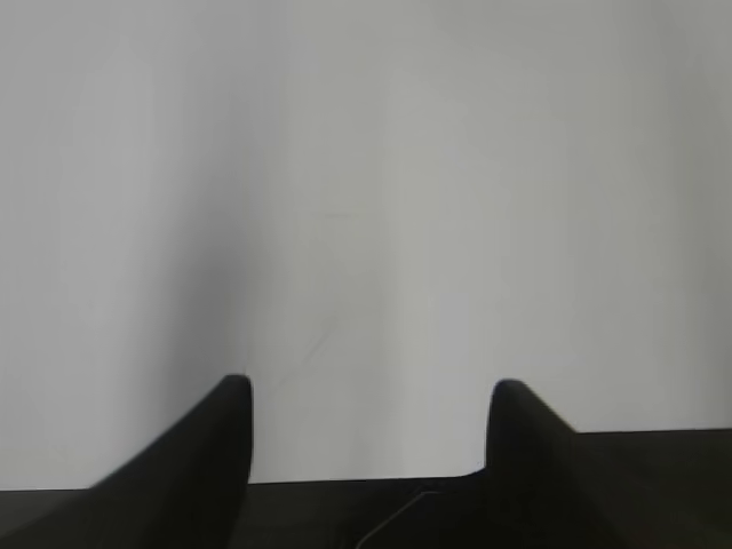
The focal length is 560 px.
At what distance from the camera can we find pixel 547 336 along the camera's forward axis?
380 millimetres

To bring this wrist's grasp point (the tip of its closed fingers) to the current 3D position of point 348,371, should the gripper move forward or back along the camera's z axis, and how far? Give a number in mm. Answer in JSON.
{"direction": "forward", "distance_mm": 245}

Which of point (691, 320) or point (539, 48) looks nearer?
point (691, 320)

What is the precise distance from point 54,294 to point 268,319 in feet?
0.454

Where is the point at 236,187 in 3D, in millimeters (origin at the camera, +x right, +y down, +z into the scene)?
(-92, -49, 397)

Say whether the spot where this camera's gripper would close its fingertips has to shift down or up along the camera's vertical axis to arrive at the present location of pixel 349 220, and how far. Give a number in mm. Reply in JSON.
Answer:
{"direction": "up", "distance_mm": 57}

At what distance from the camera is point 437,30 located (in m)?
0.447

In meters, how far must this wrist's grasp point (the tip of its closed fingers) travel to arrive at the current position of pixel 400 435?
0.249

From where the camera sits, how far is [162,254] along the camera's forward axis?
0.380 m

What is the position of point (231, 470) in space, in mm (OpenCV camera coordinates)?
(-24, 39, 102)

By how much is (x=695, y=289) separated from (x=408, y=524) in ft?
0.830

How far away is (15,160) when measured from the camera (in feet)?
1.287

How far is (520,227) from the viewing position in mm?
403

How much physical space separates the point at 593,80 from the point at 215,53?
29.1cm

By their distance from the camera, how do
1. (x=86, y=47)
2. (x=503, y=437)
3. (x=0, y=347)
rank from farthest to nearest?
(x=86, y=47)
(x=0, y=347)
(x=503, y=437)

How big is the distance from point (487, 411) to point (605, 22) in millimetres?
325

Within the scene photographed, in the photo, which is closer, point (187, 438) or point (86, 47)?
point (187, 438)

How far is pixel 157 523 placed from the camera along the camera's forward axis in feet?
0.225

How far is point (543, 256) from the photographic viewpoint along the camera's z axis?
0.397m

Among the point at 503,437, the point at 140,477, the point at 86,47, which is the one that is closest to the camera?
the point at 140,477

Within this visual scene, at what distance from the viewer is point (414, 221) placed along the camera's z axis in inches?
15.69

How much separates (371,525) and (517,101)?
316 mm

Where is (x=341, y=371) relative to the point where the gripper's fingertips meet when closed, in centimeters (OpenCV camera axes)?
(-1.8, 4.3, 24.5)

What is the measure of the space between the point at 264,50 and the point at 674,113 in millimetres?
318

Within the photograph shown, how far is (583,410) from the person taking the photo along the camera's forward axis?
14.47 inches

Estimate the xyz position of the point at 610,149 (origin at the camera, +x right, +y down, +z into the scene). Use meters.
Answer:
(0.183, -0.080, 0.425)

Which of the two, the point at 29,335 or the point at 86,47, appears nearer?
the point at 29,335
